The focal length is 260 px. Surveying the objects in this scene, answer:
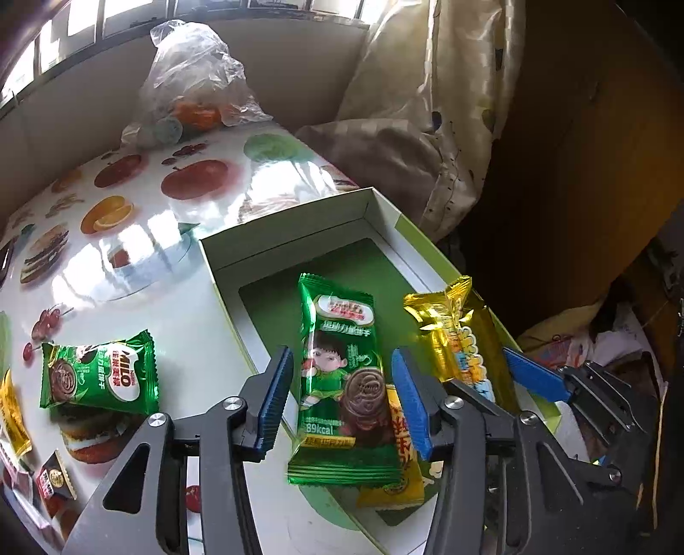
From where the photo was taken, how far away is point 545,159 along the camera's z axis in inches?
19.27

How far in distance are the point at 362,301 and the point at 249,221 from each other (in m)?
0.09

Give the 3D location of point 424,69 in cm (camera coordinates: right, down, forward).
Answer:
(18.7, -48.7, 41.6)

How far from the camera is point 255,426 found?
0.226 feet

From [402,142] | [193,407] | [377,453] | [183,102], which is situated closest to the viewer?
[377,453]

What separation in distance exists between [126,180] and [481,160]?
2.046 feet

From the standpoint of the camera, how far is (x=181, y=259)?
0.18 meters

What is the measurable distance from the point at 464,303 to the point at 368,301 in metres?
0.06

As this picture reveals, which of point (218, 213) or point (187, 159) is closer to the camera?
point (218, 213)

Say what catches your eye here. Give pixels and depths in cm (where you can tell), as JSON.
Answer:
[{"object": "green Milo biscuit packet", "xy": [338, 333], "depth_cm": 13.5}, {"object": "shallow white box", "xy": [291, 239], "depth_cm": 20.3}, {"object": "yellow packet", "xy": [411, 487], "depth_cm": 10.9}, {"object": "small dark packet", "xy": [54, 478]}]

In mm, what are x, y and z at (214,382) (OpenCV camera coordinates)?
(-76, 58, 139)

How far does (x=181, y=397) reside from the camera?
0.13m

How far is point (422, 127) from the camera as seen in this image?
0.47 metres

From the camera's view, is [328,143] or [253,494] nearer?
[253,494]

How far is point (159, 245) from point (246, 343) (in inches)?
4.92

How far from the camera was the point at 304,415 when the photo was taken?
10.2 centimetres

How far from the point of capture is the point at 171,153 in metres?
0.27

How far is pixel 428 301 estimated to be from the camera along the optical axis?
0.17 metres
